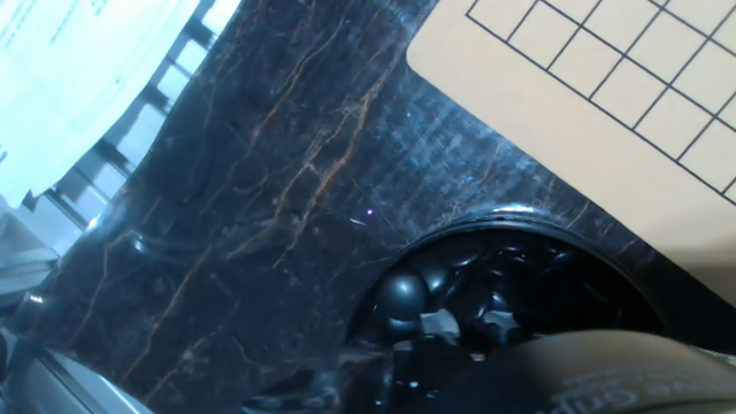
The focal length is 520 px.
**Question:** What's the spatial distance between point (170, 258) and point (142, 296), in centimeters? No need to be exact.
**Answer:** around 3 centimeters

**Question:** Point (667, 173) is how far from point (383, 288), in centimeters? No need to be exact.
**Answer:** around 13 centimeters

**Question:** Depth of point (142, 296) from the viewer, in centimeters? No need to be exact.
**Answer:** around 30 centimeters

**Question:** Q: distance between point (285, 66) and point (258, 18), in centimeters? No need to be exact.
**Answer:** around 3 centimeters

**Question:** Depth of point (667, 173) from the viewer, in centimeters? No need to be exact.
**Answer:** around 23 centimeters

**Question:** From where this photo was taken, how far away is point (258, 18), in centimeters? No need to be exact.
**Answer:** around 27 centimeters

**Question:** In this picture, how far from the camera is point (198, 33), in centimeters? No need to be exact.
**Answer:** around 29 centimeters

